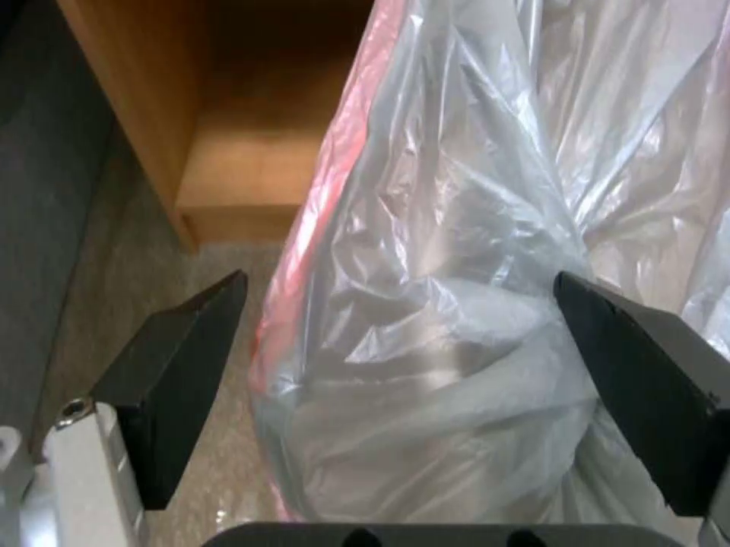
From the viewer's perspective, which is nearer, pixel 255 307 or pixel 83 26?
pixel 83 26

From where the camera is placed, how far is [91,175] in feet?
1.568

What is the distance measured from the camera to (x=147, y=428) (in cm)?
7.0

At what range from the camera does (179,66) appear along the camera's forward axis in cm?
41.1

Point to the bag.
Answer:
(456, 305)

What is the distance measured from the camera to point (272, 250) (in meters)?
0.454

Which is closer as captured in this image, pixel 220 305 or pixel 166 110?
pixel 220 305

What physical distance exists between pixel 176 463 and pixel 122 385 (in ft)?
0.058

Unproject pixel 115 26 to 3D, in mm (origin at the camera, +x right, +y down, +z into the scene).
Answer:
(-203, -151, 300)

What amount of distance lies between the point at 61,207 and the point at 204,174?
168mm

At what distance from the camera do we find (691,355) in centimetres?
7.9

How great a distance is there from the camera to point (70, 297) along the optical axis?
1.410 ft

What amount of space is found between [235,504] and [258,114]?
1.085 feet

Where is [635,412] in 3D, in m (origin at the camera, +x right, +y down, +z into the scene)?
(0.064, 0.024, 0.087)

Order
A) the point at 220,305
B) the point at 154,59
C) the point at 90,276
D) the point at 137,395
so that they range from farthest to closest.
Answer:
the point at 90,276 → the point at 154,59 → the point at 220,305 → the point at 137,395

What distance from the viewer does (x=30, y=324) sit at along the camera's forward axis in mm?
379

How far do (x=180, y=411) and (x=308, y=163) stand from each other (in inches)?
14.58

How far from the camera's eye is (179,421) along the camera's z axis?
81mm
